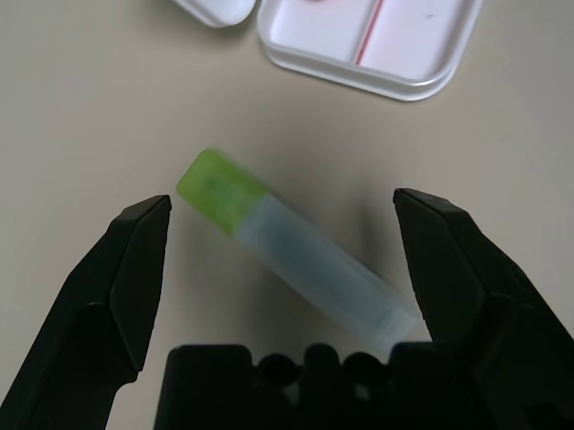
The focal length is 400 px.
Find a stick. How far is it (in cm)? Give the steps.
Location: (283, 249)
Edge pixels: (278, 275), (318, 229)
Span in pixels = √((318 − 278)² + (275 − 229)²) = 61 px
Actual span ≈ 2.6 cm
Depth = focal length × actual span / span in pixels = 400 × 2.6 / 61 = 17.0 cm
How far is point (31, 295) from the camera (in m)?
0.199
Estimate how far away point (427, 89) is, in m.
0.164
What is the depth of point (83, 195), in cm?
19.9
